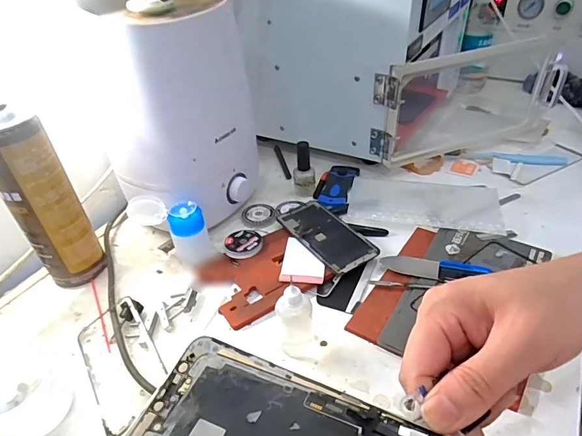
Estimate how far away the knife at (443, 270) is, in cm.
47.7
